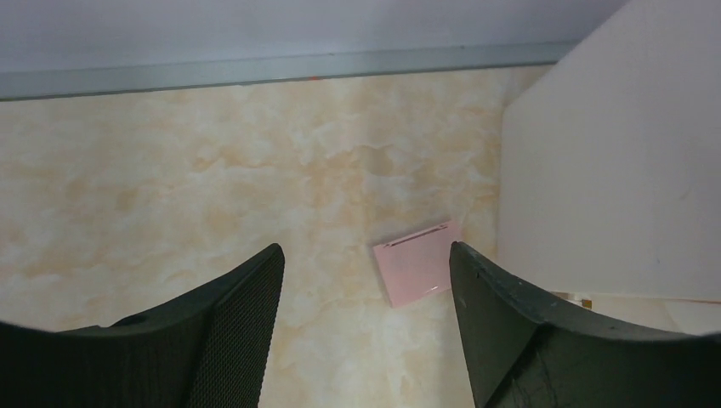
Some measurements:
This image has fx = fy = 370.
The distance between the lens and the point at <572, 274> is 22.5 cm.
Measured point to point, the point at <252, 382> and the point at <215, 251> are 19.6 cm apart.
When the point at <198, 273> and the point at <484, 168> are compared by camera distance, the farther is the point at <484, 168>.
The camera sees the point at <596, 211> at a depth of 21.0 cm.
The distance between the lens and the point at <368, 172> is 31.5 cm.
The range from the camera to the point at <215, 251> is 28.5 cm.
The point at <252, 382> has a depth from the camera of 10.8 cm.
